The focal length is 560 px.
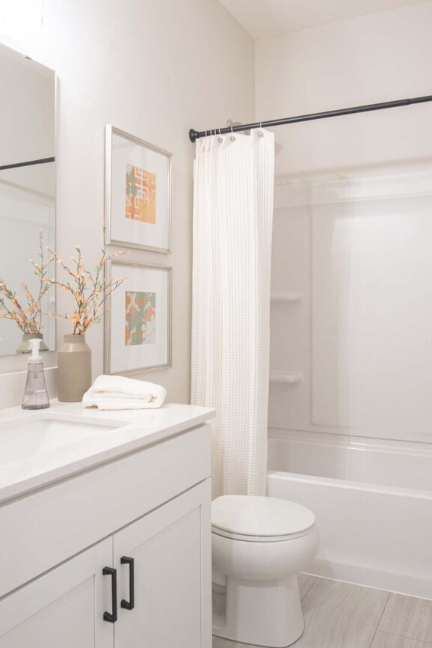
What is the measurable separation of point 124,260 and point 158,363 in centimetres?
47

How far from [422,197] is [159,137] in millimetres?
1410

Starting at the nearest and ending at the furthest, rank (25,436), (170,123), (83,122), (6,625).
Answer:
(6,625)
(25,436)
(83,122)
(170,123)

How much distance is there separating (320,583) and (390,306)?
1.40m

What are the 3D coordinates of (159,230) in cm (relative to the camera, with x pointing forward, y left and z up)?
(228, 23, 38)

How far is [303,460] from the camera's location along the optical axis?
3.05m

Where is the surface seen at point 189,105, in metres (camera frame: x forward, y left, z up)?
(2.52, 0.12, 0.99)

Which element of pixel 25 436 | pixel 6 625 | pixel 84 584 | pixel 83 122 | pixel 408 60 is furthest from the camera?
pixel 408 60

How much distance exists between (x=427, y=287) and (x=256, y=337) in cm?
109

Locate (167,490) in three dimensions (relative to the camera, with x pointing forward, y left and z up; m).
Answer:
(1.41, 0.12, -0.42)

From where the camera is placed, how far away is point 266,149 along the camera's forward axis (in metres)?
2.36

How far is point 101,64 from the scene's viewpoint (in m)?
1.96

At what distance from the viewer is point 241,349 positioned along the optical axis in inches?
92.2

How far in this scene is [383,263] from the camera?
295 cm

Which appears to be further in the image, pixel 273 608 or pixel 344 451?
pixel 344 451

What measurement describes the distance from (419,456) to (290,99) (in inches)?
81.5

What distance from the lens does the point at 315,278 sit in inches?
123

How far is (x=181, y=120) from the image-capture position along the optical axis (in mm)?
2466

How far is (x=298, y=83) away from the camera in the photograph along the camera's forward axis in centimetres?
316

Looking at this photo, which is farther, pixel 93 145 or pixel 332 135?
pixel 332 135

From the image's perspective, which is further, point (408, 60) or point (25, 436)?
point (408, 60)

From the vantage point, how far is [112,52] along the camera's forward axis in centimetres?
202

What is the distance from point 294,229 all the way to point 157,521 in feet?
7.02
